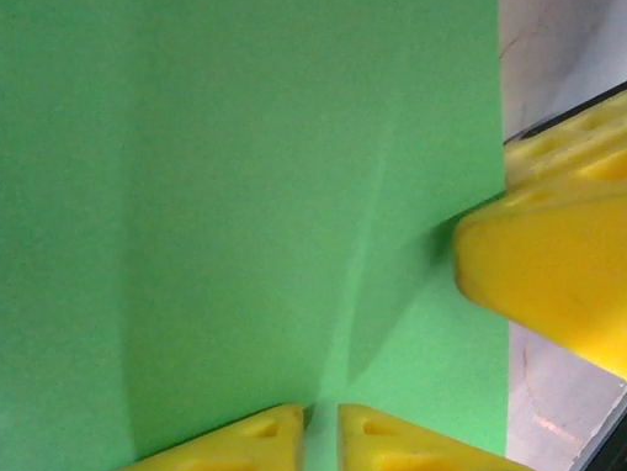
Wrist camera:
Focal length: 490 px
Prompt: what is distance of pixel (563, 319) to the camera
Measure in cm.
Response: It's 7.4 centimeters away.

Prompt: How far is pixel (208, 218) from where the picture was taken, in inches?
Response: 2.7 inches.

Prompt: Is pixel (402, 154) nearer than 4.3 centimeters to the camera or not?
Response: nope

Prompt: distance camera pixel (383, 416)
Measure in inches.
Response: That's 3.3 inches.

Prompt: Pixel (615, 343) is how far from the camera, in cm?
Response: It's roughly 6.9 centimeters from the lens.

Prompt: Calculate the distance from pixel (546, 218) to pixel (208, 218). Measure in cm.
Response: Estimated: 5.0 centimeters.

